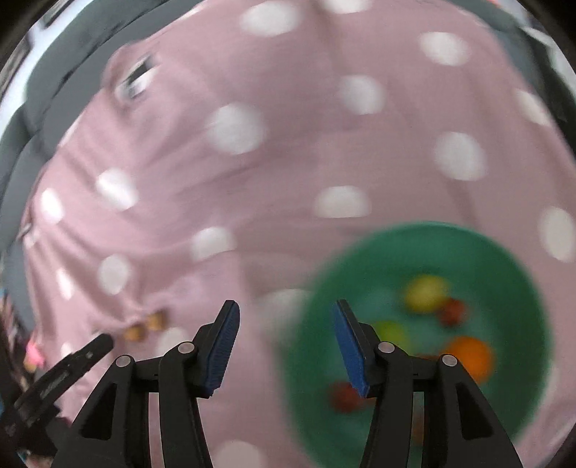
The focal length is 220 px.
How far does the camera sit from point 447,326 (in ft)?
0.529

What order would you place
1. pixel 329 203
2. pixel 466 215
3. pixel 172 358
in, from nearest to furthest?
pixel 172 358 < pixel 466 215 < pixel 329 203

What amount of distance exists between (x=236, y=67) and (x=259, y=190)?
18.0cm

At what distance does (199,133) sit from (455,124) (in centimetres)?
35.2

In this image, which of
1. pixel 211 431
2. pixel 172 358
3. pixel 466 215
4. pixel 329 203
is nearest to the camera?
pixel 172 358

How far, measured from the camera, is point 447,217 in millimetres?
245

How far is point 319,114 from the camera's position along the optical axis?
290 mm

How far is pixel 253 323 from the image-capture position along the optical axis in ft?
0.678

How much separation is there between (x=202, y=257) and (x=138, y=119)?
0.235 m

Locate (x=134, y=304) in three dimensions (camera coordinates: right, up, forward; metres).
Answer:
(-0.243, -0.107, 0.282)

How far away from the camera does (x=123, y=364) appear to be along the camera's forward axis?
0.054 meters

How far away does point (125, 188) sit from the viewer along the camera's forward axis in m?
0.262

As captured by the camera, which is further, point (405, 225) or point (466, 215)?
point (466, 215)

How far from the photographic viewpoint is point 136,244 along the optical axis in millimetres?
318

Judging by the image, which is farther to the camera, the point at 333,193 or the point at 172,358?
the point at 333,193

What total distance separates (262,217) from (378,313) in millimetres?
214

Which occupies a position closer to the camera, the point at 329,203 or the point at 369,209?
the point at 369,209

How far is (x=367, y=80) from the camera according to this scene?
0.915ft

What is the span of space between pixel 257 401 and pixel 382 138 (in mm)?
376

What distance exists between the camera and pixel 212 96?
234 millimetres

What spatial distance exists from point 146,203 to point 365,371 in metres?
0.336

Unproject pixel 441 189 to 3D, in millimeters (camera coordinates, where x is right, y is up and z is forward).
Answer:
(212, 65, 255)

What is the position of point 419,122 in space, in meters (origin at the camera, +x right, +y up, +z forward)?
(0.192, 0.166, 0.260)
